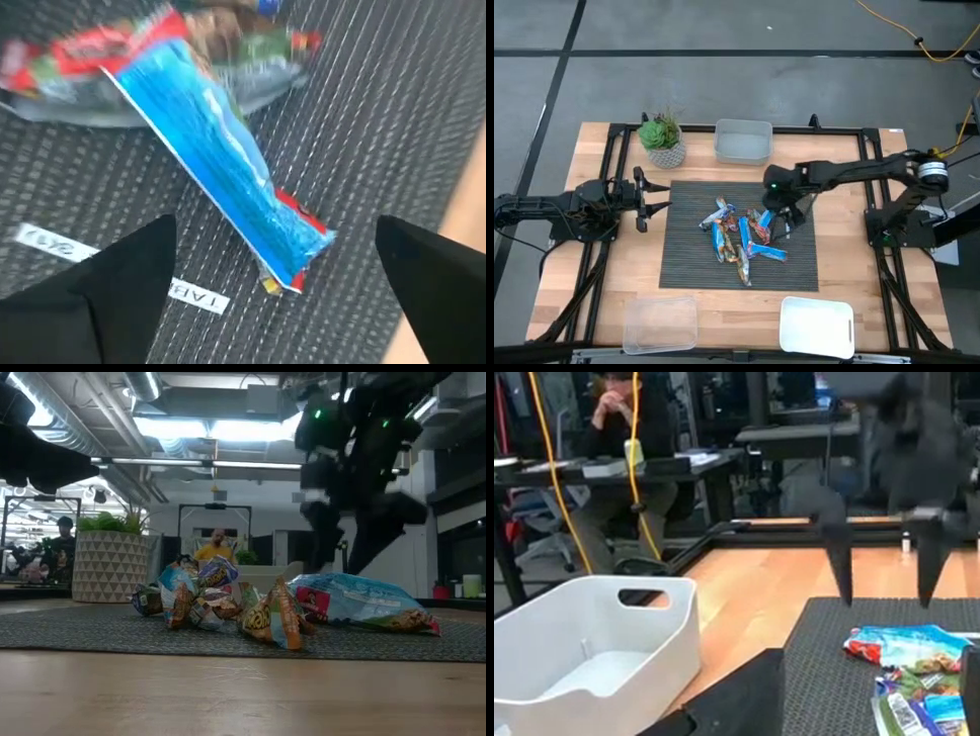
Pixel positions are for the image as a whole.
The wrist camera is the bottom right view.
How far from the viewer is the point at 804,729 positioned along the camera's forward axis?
0.366 m

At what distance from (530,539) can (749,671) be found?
3.892 m

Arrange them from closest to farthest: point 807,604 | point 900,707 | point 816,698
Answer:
point 900,707 → point 816,698 → point 807,604

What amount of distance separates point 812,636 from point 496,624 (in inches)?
11.03

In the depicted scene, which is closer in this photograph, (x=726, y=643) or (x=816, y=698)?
(x=816, y=698)

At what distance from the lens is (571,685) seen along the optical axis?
1.576 feet

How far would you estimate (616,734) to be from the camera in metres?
0.355

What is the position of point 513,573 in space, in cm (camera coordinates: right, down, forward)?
(-116.8, 10.9, 286.5)

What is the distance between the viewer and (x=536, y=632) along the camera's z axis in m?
0.471

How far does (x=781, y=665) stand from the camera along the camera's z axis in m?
0.097

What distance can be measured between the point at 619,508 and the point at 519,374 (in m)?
1.651

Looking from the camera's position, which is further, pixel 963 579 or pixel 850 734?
pixel 963 579

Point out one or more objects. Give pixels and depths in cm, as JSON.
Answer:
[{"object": "bars", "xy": [940, 704], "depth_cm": 33.0}]

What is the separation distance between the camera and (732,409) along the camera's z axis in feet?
10.726

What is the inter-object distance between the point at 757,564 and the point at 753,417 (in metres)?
0.602

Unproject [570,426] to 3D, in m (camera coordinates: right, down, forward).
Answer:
(-0.953, -0.738, 3.154)

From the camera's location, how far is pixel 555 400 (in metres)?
3.507

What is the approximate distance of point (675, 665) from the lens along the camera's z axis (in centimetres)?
42.5
